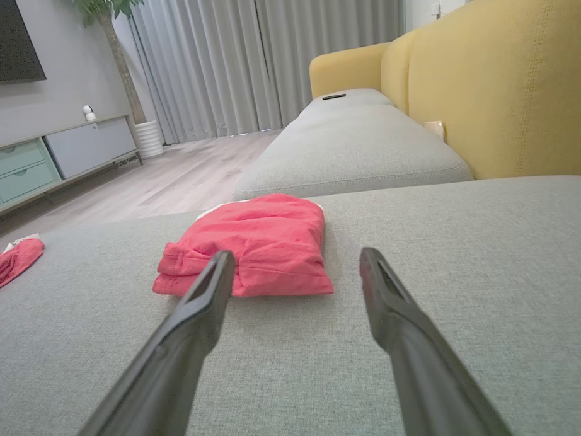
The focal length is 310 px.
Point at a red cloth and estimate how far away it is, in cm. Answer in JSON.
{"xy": [268, 227], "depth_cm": 28.7}
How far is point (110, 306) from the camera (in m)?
0.308
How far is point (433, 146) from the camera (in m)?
0.745
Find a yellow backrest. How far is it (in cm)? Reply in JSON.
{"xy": [551, 68], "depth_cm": 48.0}
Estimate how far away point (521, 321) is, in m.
0.217
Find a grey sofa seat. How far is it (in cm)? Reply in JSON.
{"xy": [542, 263], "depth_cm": 26.3}
